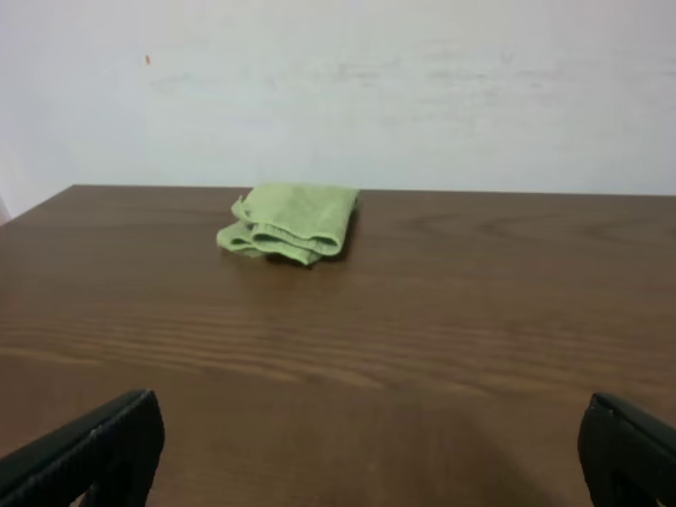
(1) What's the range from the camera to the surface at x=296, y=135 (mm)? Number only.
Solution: 648
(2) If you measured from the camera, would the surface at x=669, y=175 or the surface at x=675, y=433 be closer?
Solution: surface at x=675, y=433
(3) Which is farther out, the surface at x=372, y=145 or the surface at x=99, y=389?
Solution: surface at x=372, y=145
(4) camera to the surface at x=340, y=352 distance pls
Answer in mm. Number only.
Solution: 358
